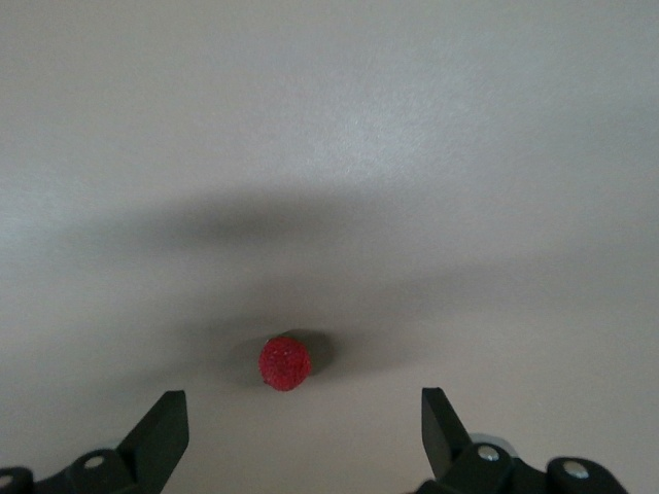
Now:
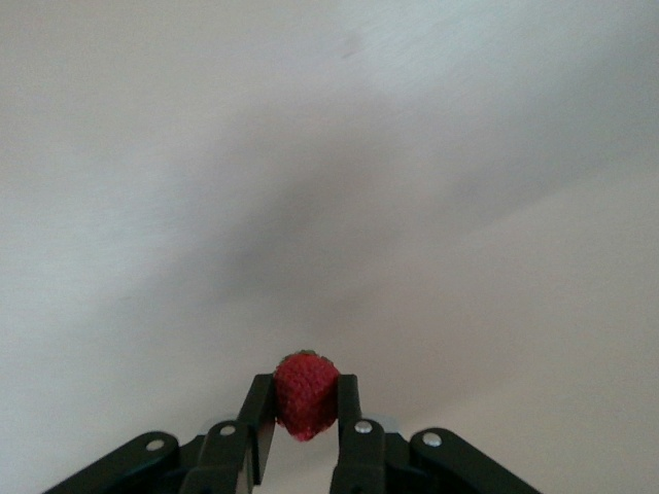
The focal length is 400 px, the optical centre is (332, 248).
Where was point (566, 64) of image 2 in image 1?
[93, 278]
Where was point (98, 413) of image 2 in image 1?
out of view
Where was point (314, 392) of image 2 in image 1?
moved
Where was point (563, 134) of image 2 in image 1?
[87, 337]
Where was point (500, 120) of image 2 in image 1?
[28, 307]
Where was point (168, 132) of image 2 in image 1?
out of view
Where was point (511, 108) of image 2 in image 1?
[39, 299]
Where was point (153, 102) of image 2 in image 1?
out of view
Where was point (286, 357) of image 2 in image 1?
moved
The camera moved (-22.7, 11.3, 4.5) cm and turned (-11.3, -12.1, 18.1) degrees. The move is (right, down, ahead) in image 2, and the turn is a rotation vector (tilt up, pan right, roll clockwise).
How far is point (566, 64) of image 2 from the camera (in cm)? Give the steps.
In image 1: (93, 278)
Lens distortion: small
Corrected for the turn = (93, 278) rotated by (11.3, 12.1, -18.1) degrees = (204, 254)
Parallax in x = 204 − 566 = -362 px
Pixels from centre = 204 − 332 = -128 px
Depth = (focal length × move right − pixels from centre × move ahead) ÷ parallax = (400 × (-22.7) − (-128) × 4.5) ÷ (-362) = (-9080 − (-576)) ÷ (-362) = -8504 ÷ (-362) = 23.5 cm
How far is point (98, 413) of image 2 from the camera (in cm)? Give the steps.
In image 1: out of view, so can't triangulate
Depth by eye ≈ 36.4 cm
